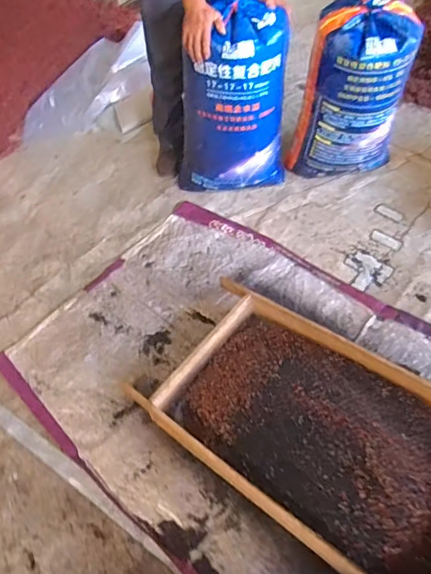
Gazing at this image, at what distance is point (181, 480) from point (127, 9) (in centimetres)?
234.9

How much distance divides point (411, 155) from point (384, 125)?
336 millimetres

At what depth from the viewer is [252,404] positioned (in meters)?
1.28

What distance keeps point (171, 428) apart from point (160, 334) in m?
0.34

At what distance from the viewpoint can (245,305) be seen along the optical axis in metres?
1.46

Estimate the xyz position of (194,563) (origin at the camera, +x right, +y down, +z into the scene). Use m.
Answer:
(-0.053, 0.684, 1.150)

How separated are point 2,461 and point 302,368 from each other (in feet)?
2.91

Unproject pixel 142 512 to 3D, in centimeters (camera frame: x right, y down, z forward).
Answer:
(-19.1, 58.9, 121.0)

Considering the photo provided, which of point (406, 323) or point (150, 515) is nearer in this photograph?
point (150, 515)

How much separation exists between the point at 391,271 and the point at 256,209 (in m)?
0.54

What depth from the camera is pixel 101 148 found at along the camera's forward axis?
78.07 inches

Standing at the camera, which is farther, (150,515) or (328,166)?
(328,166)

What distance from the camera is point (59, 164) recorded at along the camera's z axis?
76.66 inches

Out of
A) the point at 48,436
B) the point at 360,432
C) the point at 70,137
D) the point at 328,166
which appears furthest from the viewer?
the point at 70,137

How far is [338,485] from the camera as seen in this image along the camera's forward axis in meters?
1.09

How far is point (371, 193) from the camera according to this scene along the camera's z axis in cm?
180.7

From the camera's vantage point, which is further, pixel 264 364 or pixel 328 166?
pixel 328 166

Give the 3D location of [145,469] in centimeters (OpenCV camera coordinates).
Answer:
(-19.2, 50.5, 127.9)

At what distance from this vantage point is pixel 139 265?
1664 mm

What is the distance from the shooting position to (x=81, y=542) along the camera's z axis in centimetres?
118.1

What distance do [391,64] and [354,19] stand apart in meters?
0.17

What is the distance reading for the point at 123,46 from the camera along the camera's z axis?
220.6 cm

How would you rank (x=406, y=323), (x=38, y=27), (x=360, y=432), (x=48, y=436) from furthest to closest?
(x=38, y=27) → (x=406, y=323) → (x=48, y=436) → (x=360, y=432)
